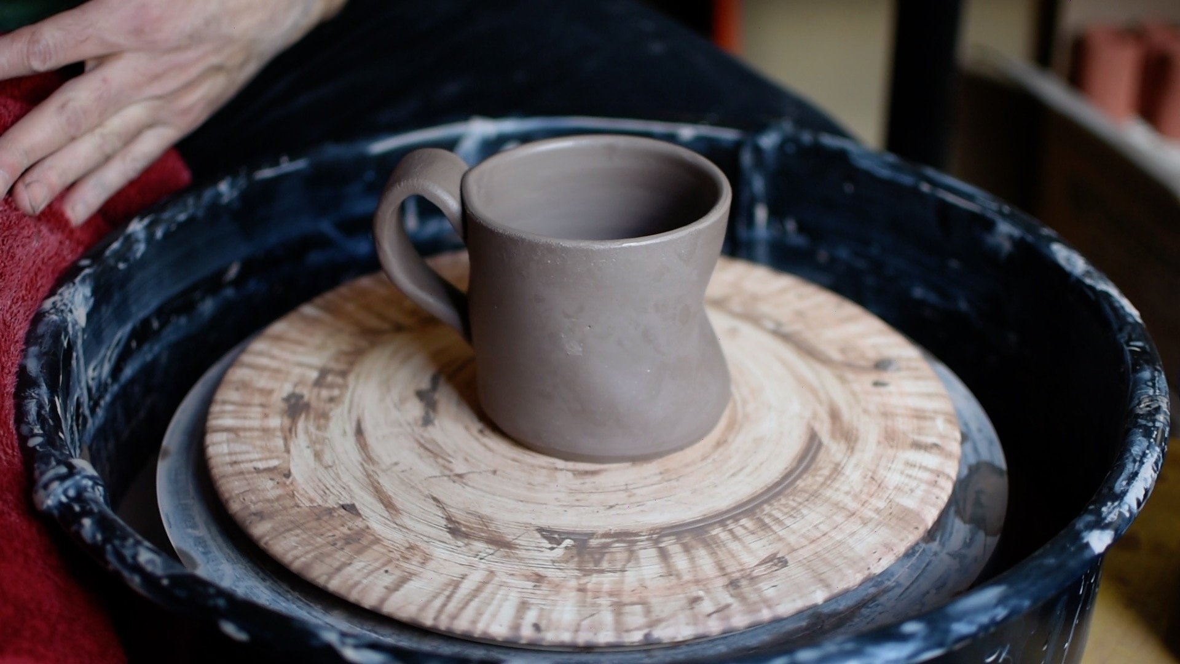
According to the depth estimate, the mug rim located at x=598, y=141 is 61.0 cm from the camera.
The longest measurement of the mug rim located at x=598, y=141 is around 9.9 cm.
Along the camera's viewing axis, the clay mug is 53.8 cm out.
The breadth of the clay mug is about 13.8 cm.
